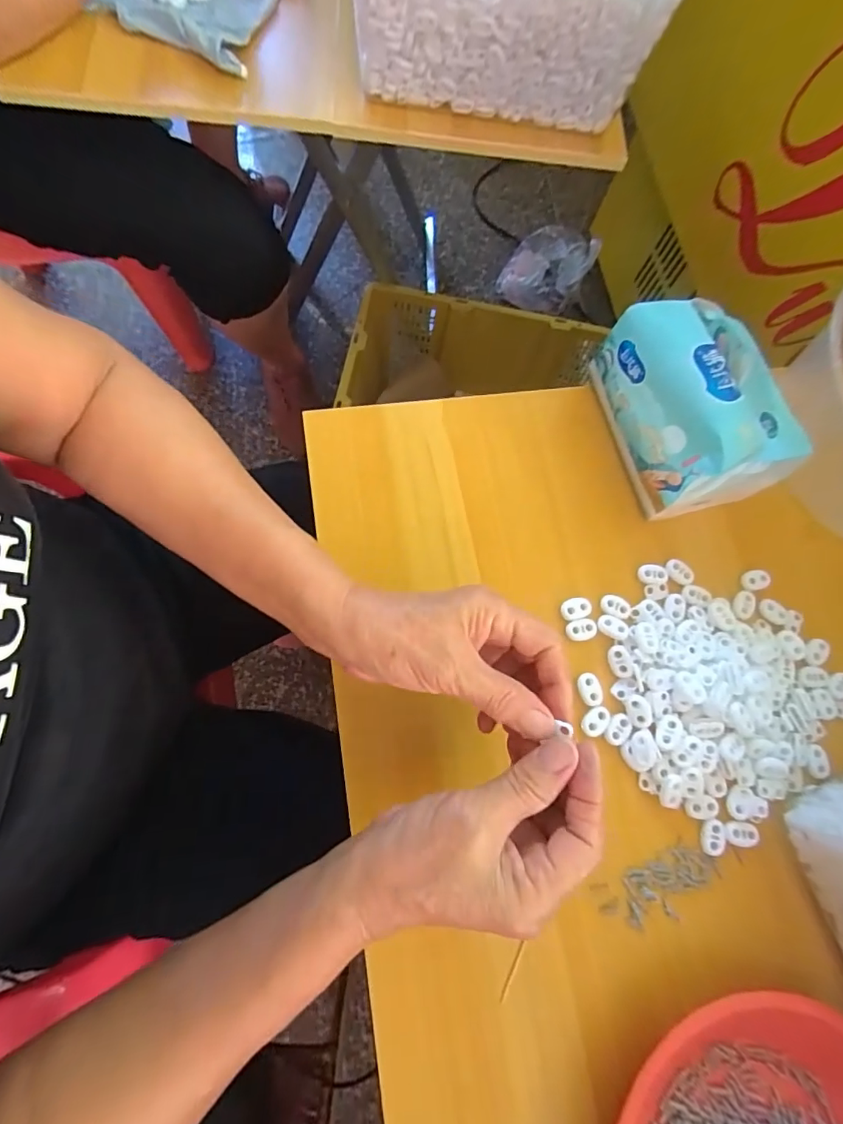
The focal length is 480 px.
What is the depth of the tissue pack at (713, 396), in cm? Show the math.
Edge pixels: (647, 301), (728, 503)
Real span ≈ 15.9 cm
Apparent span = √((728 - 647)² + (503 - 301)²) = 218 px
Distance = focal length · real span / apparent span = 480 · 15.9 / 218 = 35.0 cm
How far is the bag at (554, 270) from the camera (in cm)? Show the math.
Edge pixels: (567, 227), (524, 310)
Real span ≈ 20.1 cm
Apparent span = √((567 - 524)² + (310 - 227)²) = 93 px
Distance = focal length · real span / apparent span = 480 · 20.1 / 93 = 103.7 cm
